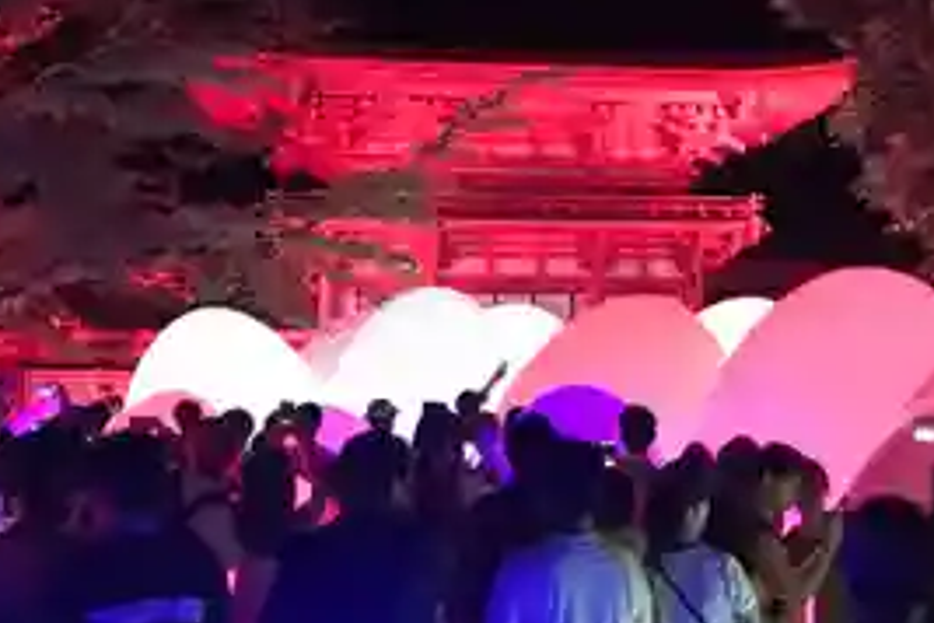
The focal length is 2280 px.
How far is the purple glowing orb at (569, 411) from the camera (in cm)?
876.6
